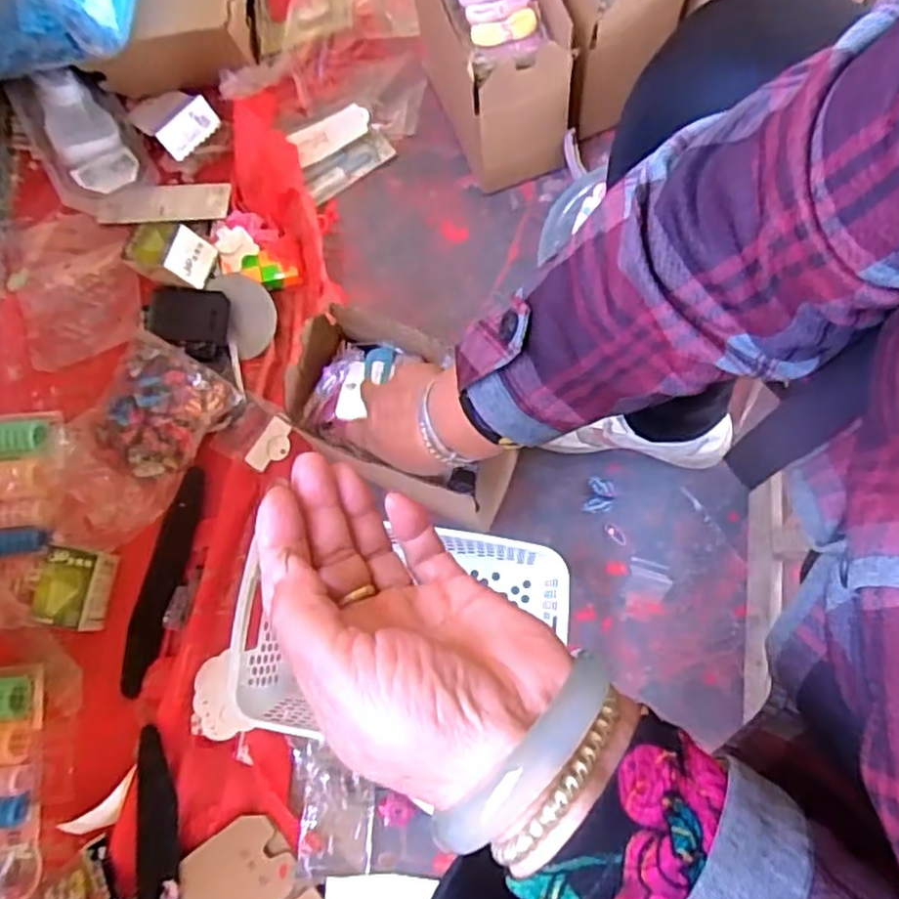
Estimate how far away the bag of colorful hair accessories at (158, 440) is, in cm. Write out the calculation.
Opposite edges: (193, 360), (64, 544)
True size ~ 24.0 cm
Size in the image = sqrt((193 - 64)**2 + (544 - 360)**2) = 225 px
Focal length ~ 680 px
Distance from the camera = focal length * true size / size in the image = 680 * 24.0 / 225 = 72.5 cm
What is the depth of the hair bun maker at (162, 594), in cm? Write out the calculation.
Opposite edges: (200, 468), (125, 699)
True size ~ 25.1 cm
Size in the image = sqrt((200 - 125)**2 + (699 - 468)**2) = 243 px
Distance from the camera = focal length * true size / size in the image = 680 * 25.1 / 243 = 70.2 cm
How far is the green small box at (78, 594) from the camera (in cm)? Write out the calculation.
Opposite edges: (81, 550), (63, 629)
True size ~ 8.2 cm
Size in the image = sqrt((81 - 63)**2 + (629 - 550)**2) = 81 px
Distance from the camera = focal length * true size / size in the image = 680 * 8.2 / 81 = 68.8 cm
